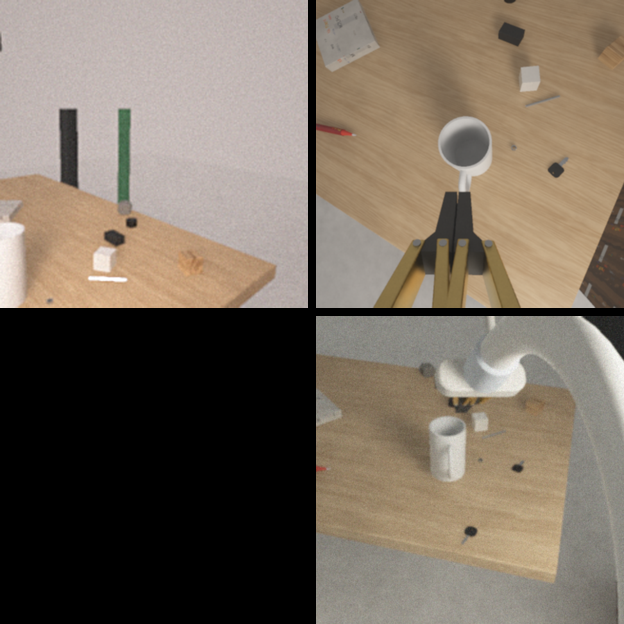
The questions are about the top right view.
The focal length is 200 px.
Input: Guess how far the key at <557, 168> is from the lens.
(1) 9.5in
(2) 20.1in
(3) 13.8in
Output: (3) 13.8in
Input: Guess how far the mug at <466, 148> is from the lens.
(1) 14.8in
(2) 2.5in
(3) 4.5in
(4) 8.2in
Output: (1) 14.8in
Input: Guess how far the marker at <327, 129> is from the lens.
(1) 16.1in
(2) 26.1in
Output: (1) 16.1in
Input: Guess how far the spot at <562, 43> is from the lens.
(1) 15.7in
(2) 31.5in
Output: (1) 15.7in
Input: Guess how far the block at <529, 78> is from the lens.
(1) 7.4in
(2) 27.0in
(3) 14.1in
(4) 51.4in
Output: (3) 14.1in
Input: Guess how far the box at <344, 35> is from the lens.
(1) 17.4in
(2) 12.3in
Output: (1) 17.4in
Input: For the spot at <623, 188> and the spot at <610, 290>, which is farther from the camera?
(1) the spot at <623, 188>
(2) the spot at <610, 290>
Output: (1) the spot at <623, 188>
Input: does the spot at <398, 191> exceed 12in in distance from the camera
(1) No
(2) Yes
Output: (2) Yes
